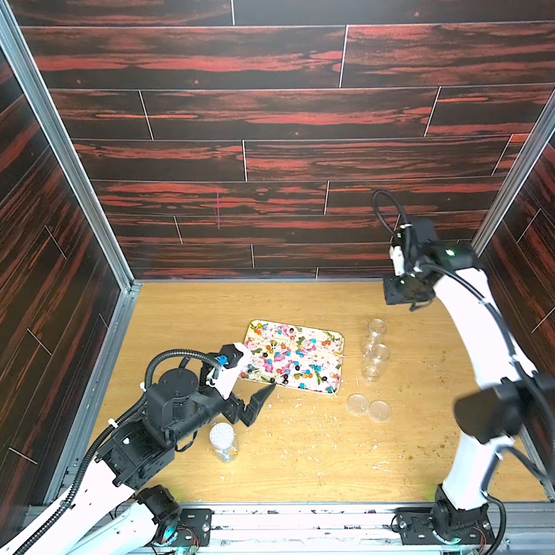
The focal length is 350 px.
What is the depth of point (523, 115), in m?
0.832
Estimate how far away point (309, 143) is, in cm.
86.2
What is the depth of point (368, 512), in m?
0.780
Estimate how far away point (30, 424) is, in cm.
77.9
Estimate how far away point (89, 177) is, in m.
0.950
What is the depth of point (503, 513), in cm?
68.2
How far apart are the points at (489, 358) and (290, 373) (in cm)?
56.6
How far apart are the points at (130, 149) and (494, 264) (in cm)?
109.2
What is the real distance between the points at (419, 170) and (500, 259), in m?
0.373
